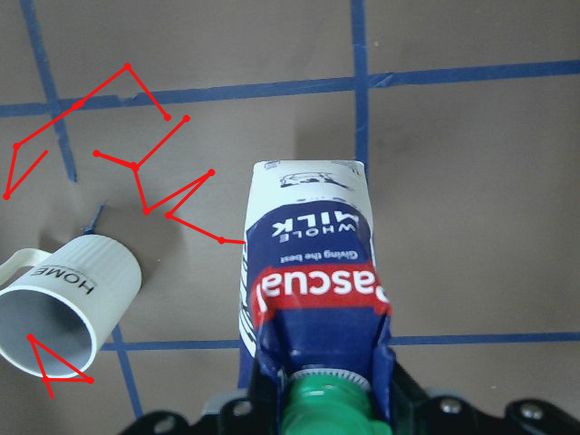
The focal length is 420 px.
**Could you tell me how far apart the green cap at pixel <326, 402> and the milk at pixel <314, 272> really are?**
4.0 centimeters.

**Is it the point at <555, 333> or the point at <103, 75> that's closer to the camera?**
The point at <103, 75>.

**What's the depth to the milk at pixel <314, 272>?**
14.1 centimeters.

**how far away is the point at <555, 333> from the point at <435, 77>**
26.7 centimeters.

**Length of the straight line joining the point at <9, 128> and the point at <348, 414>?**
36.1 centimeters.

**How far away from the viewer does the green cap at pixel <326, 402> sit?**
12.4 centimeters.

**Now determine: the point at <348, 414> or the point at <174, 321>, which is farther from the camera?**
The point at <174, 321>.

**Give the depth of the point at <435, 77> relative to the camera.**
31.4 centimeters.

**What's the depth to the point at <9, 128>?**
34.6 centimeters.

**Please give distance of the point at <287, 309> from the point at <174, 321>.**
30.7 centimeters.

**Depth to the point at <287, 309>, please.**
13.5 centimeters.

